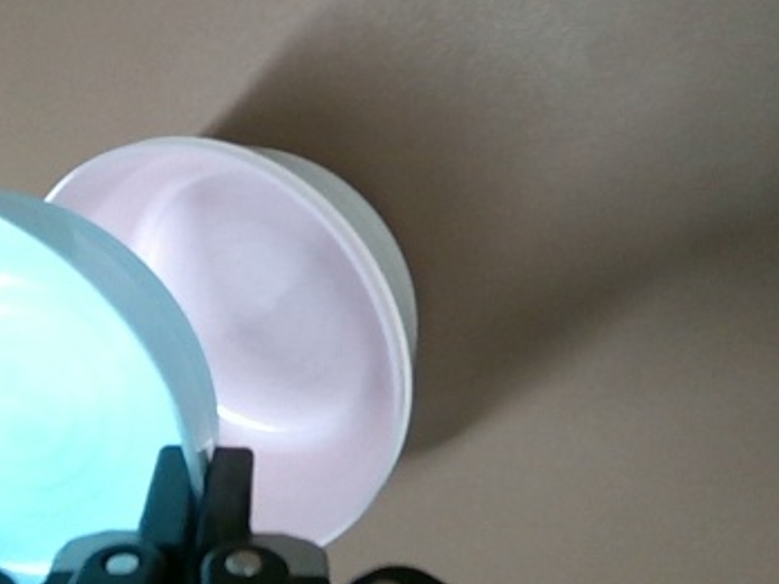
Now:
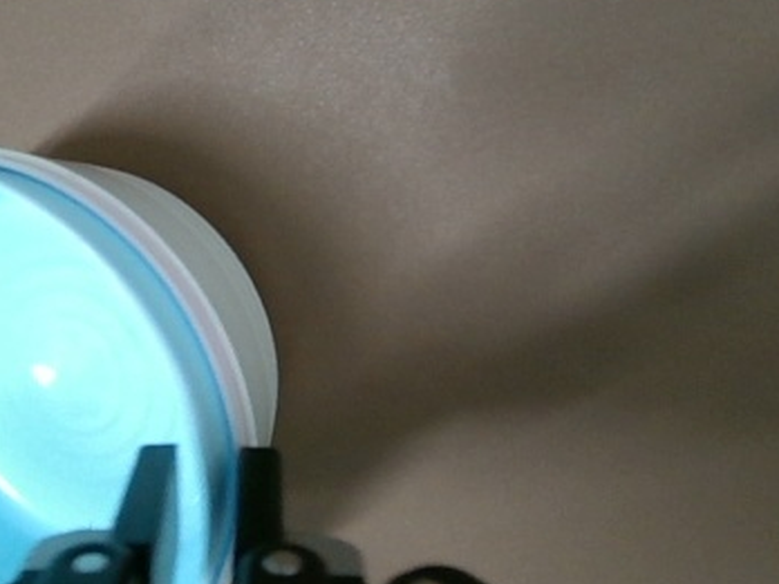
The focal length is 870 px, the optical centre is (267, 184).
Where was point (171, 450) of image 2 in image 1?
on the gripper
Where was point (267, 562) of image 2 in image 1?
on the gripper
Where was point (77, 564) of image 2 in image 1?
on the gripper
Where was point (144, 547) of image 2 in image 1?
on the gripper
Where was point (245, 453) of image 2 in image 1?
on the gripper
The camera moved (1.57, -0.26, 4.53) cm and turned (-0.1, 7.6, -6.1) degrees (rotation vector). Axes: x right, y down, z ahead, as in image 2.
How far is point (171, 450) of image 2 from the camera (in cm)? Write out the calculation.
Same point in image 1: it moves with the camera, so can't triangulate
Depth ≈ 15.4 cm
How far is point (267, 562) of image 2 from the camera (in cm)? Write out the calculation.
Same point in image 1: it moves with the camera, so can't triangulate
Depth ≈ 11.7 cm
